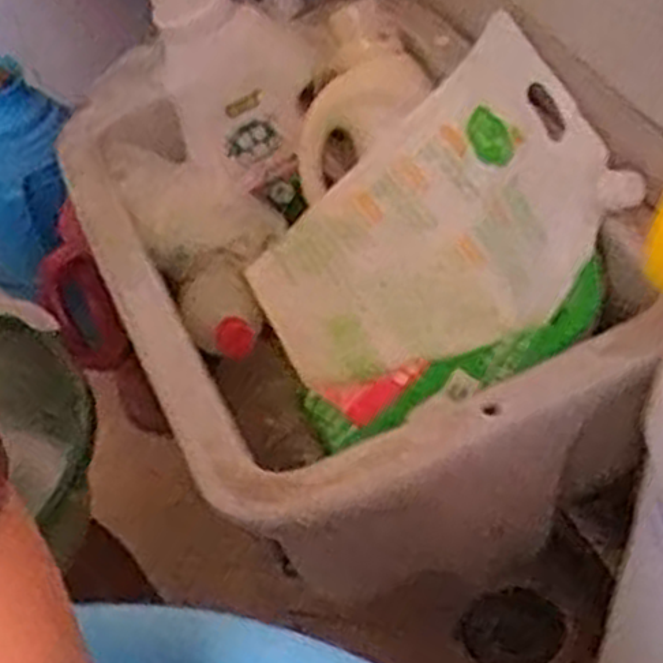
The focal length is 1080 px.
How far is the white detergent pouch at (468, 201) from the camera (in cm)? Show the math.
Edge pixels: (578, 106), (305, 386)
Real span ≈ 29.2 cm
Apparent span = √((578 - 305)² + (386 - 106)²) = 391 px
Depth = focal length × real span / apparent span = 1080 × 29.2 / 391 = 80.7 cm
